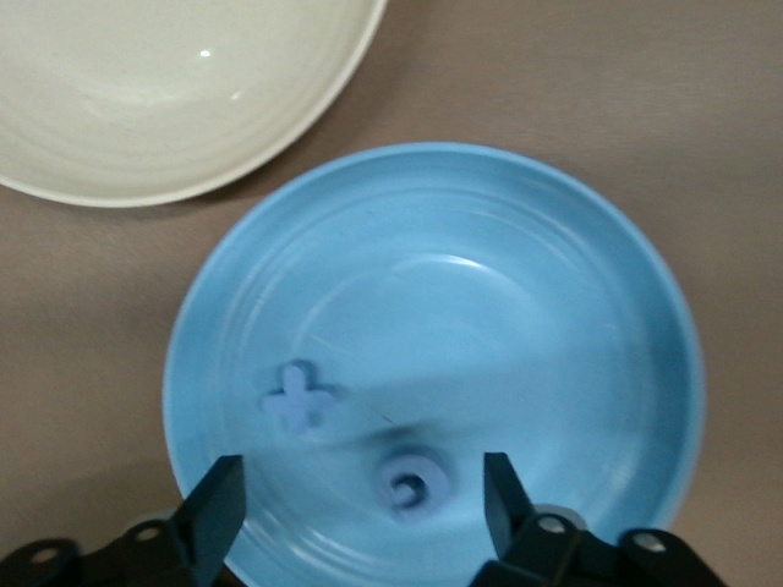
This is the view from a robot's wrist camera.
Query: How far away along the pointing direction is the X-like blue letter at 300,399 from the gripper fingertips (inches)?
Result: 1.4 inches
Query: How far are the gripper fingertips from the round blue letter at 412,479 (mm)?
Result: 46 millimetres
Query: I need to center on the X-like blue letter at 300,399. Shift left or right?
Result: left
